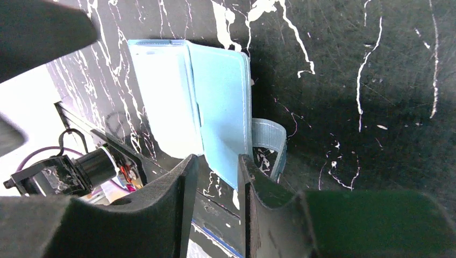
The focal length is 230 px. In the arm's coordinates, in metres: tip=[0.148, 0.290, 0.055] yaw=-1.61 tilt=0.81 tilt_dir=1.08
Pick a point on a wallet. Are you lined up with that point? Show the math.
Wallet: pixel (193, 76)
Where the gripper would land, going straight down: (232, 148)
Gap right in the picture ≈ -0.039 m
Gap up in the picture ≈ 0.041 m
Picture right, in the arm's axes = (cos(yaw), sin(yaw)) = (cos(-1.61), sin(-1.61)) = (-0.039, -0.999)
Picture up, in the arm's axes = (-sin(yaw), cos(yaw)) = (0.999, -0.039)
Move = gap right × picture right + gap up × picture up = -0.039 × (-0.039, -0.999) + 0.041 × (0.999, -0.039) = (0.042, 0.037) m
Target = tip + move = (0.148, 0.290) + (0.042, 0.037) = (0.190, 0.327) m
Length of the move = √(0.042² + 0.037²) = 0.056 m
Lined up (within 0.02 m)? 0.056 ≥ 0.02, so no
